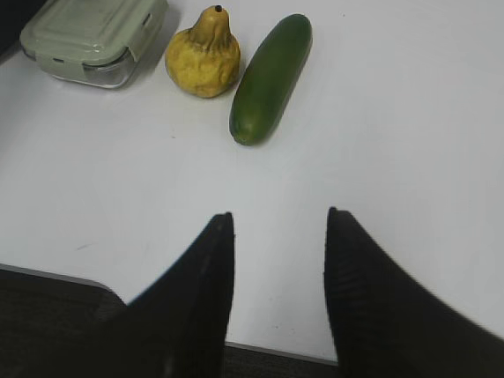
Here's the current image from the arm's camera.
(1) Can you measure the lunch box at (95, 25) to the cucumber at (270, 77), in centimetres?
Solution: 16.9 centimetres
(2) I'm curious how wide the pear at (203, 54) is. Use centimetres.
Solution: 7.1 centimetres
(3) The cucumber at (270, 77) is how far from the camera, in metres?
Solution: 0.406 metres
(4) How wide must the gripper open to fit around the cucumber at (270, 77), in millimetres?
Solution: 52 millimetres
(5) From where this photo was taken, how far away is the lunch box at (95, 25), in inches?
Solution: 15.9 inches
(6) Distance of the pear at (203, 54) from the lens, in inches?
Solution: 15.5 inches
